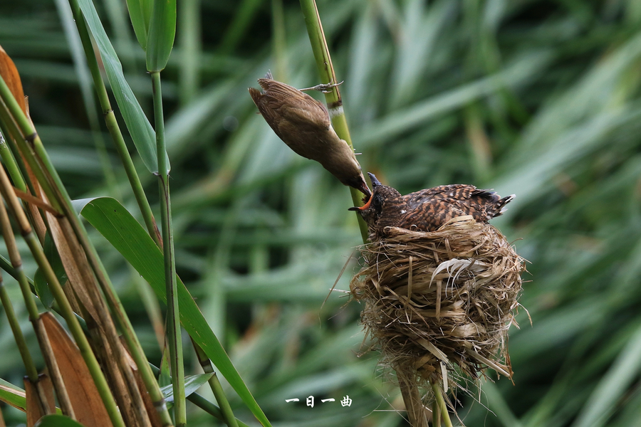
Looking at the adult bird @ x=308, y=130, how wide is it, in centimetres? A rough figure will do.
Best guess: 4 cm.
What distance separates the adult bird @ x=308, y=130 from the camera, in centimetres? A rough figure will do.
The depth is 48 cm.
